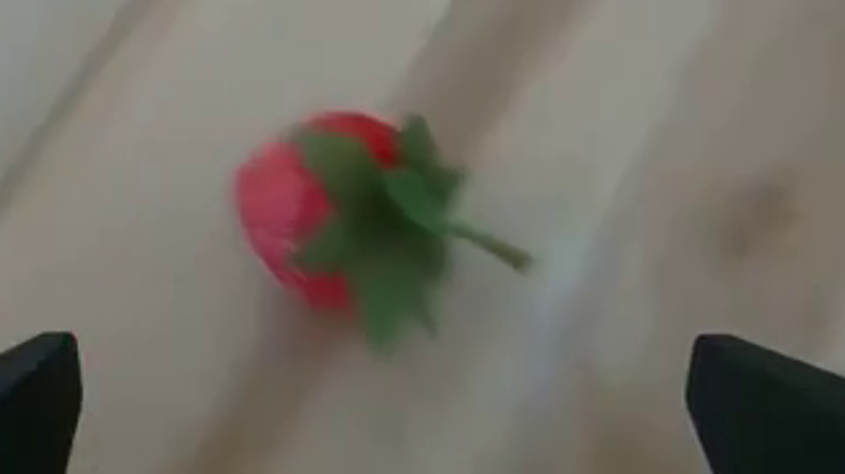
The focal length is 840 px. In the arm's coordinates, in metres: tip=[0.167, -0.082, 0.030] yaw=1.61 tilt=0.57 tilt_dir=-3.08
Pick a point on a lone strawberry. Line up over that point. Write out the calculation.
Lone strawberry: at (346, 221)
Spot straight below the gripper: (374, 381)
Gap right in the picture ≈ -0.005 m
Gap up in the picture ≈ 0.025 m
Picture right, in the arm's axes = (cos(yaw), sin(yaw)) = (cos(1.61), sin(1.61)) = (-0.039, 0.999)
Picture up, in the arm's axes = (-sin(yaw), cos(yaw)) = (-0.999, -0.039)
Move = gap right × picture right + gap up × picture up = -0.005 × (-0.039, 0.999) + 0.025 × (-0.999, -0.039) = (-0.025, -0.006) m
Goal = tip + move = (0.167, -0.082) + (-0.025, -0.006) = (0.142, -0.088) m
Distance to move = √((-0.025)² + (-0.006)²) = 0.026 m
Lined up before moving (within 0.02 m)? 0.026 ≥ 0.02, so no
